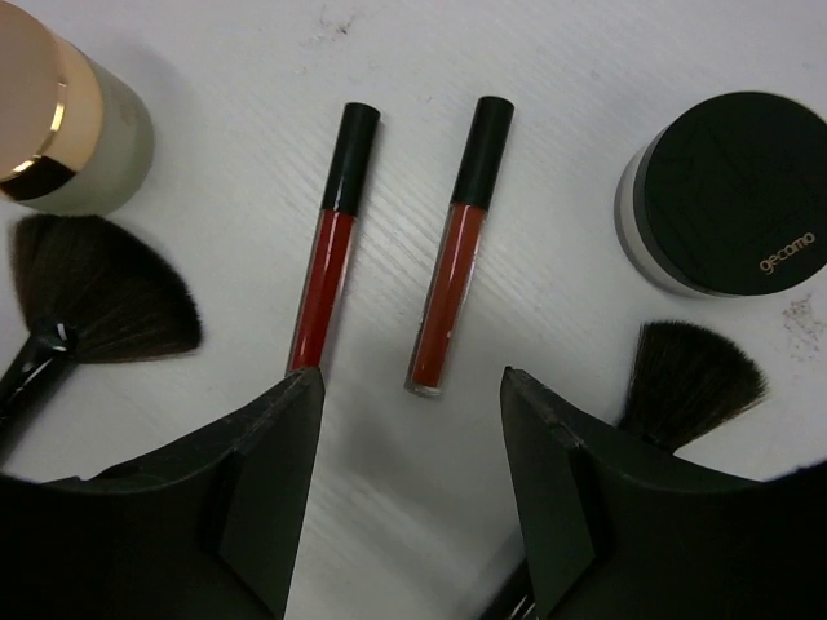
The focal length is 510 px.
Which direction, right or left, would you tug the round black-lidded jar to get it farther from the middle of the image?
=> right
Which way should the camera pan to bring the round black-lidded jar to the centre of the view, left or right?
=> right
